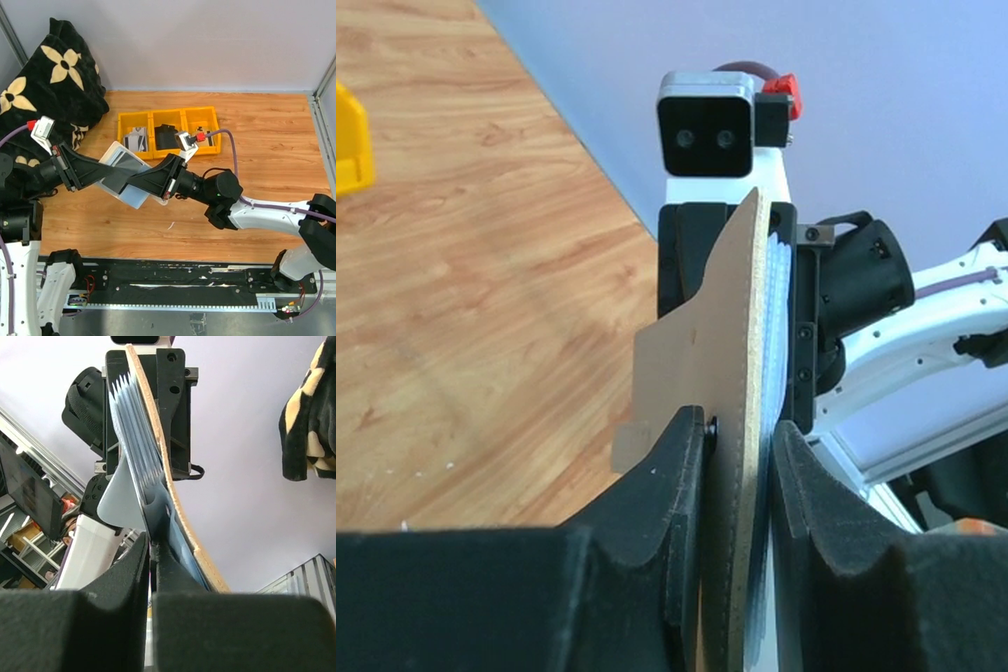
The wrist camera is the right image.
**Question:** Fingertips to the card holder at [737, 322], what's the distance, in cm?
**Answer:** 3.0 centimeters

